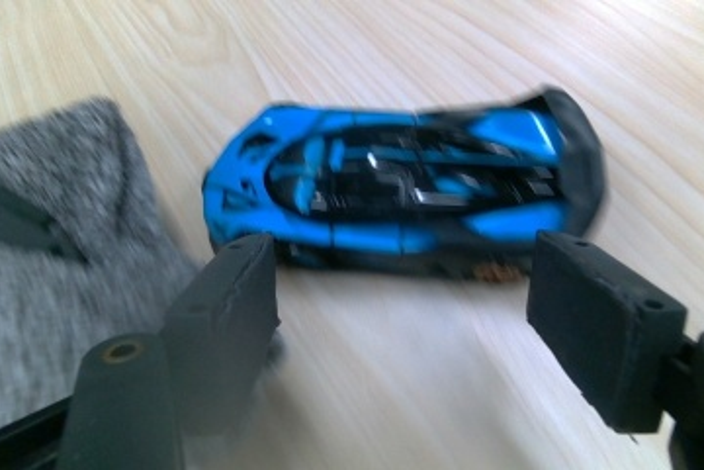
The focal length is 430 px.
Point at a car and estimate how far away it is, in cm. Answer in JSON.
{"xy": [394, 192], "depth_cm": 14.9}
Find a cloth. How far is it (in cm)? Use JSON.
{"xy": [45, 265], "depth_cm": 12.2}
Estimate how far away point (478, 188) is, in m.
0.146
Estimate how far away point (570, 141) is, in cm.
14.6
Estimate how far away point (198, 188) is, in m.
0.199
